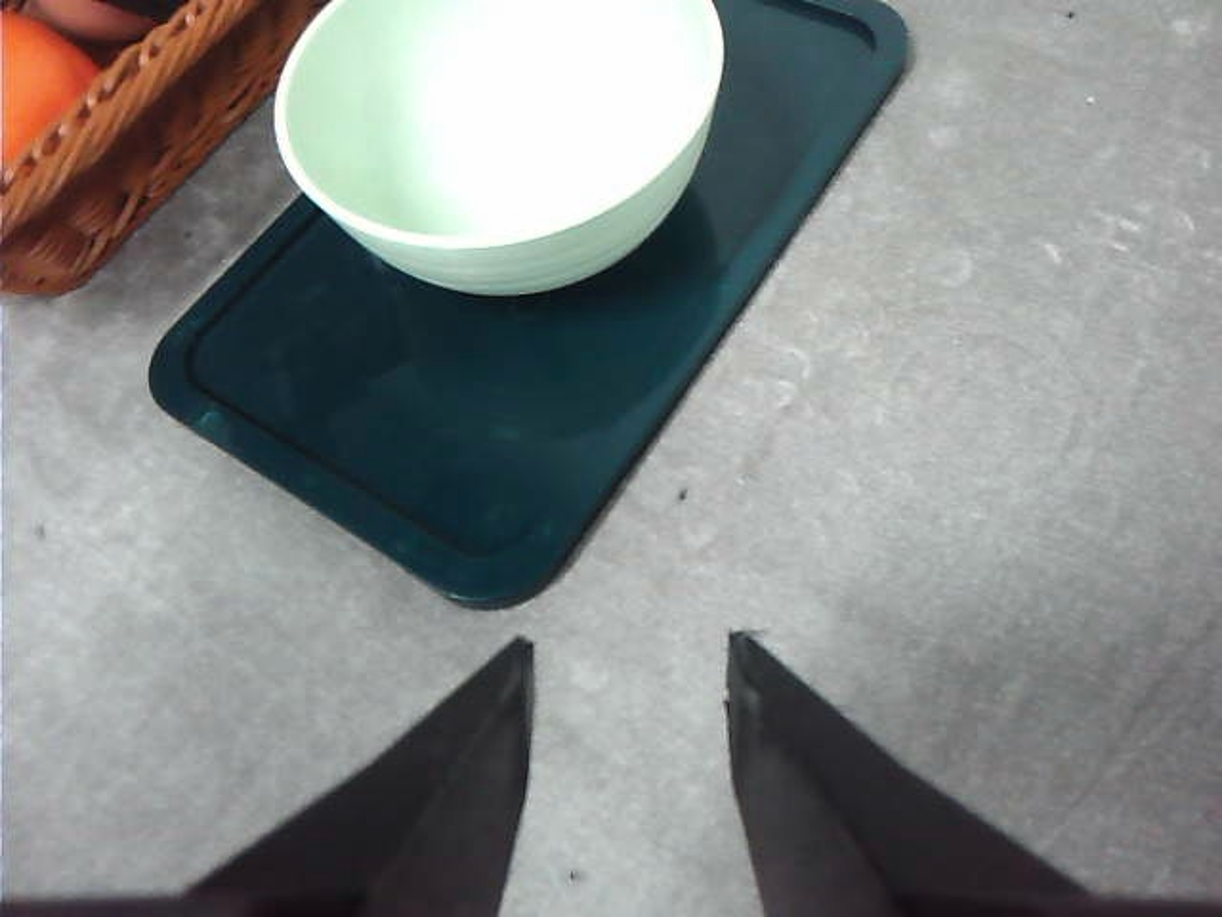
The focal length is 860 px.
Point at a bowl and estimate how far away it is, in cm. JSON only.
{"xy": [499, 144], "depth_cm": 30.7}
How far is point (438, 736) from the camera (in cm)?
9.4
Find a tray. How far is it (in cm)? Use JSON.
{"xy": [464, 430], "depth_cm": 27.1}
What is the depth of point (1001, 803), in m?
0.214
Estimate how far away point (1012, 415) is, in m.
0.257
